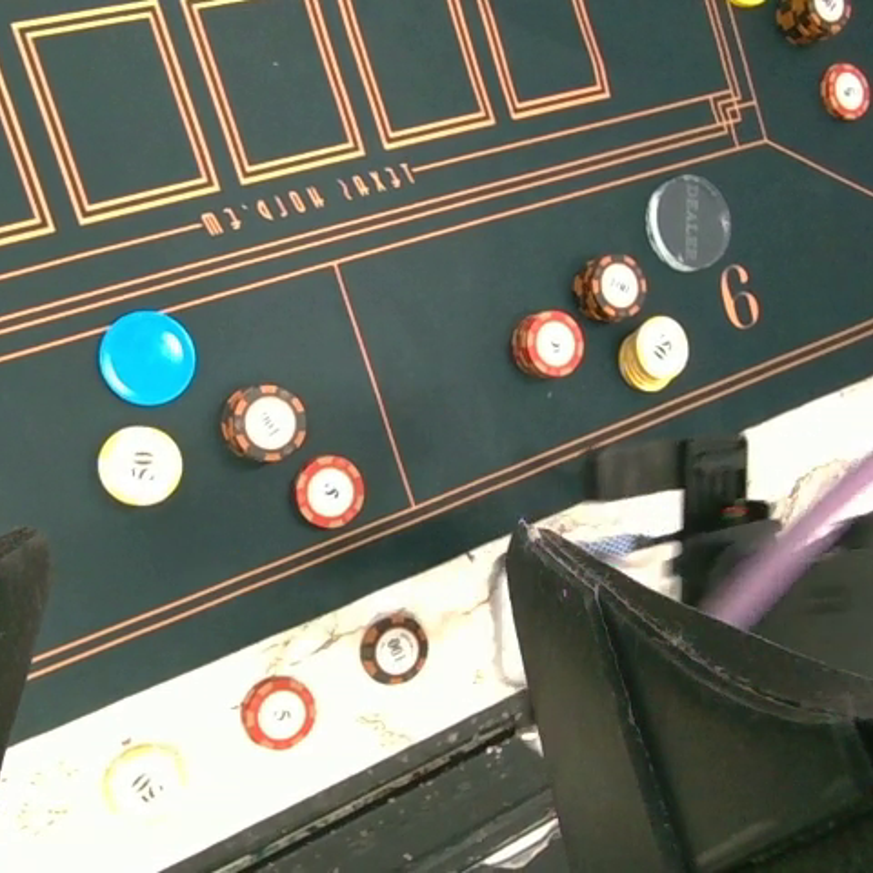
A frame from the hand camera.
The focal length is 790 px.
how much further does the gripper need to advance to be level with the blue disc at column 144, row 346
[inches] 9.0 inches
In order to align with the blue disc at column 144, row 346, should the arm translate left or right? left
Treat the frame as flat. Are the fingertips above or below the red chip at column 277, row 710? above
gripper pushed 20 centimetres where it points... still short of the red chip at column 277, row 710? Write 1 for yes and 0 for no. 0
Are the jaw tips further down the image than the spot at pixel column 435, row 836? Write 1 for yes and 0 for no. 0
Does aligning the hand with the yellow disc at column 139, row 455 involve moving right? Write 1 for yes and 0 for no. 0
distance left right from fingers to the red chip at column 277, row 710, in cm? left: 1.6 centimetres
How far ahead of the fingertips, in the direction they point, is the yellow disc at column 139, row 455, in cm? 17.7 centimetres
